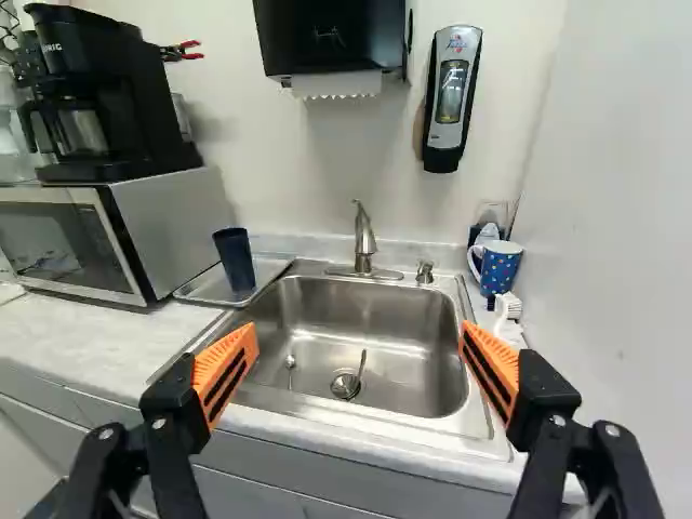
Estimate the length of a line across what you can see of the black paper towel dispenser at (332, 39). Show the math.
True span ≈ 27.8 cm
Edge pixels: (258, 39), (402, 39)
Span in pixels = 402 − 258 = 144 px
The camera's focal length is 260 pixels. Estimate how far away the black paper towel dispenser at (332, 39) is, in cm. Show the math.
Distance from the camera = focal length × true span ÷ span in pixels = 260 × 27.8 ÷ 144 = 50.2 cm
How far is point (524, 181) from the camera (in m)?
0.672
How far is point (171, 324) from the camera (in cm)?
63.1
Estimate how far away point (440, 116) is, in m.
0.611
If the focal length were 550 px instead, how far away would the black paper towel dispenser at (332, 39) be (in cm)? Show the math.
Distance from the camera = focal length × true span ÷ span in pixels = 550 × 27.8 ÷ 144 = 106.2 cm
